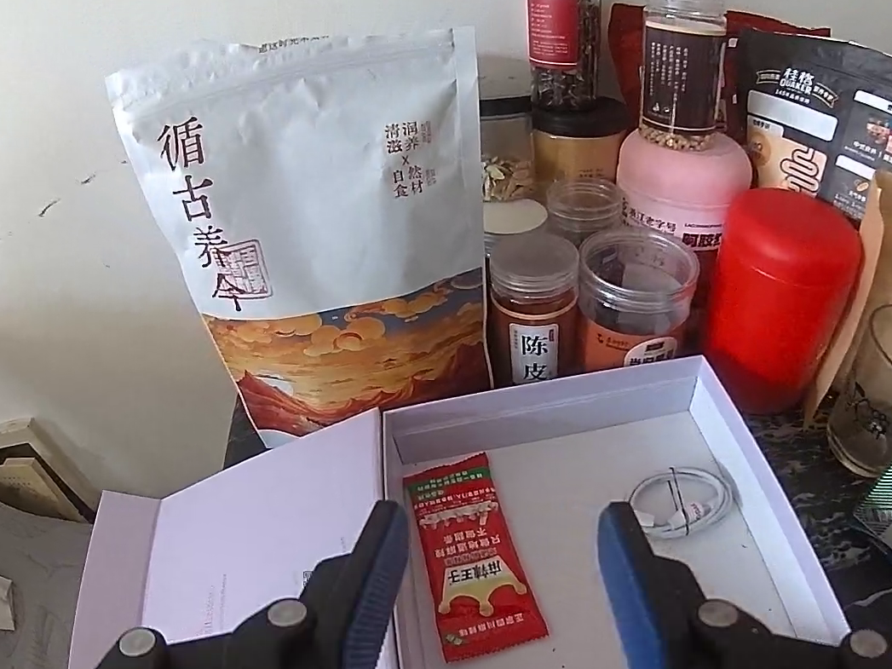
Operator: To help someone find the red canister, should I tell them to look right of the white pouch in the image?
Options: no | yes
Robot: yes
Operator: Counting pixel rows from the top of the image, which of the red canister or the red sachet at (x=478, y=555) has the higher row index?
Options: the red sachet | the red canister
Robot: the red sachet
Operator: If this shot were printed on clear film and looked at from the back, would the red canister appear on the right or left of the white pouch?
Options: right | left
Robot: left
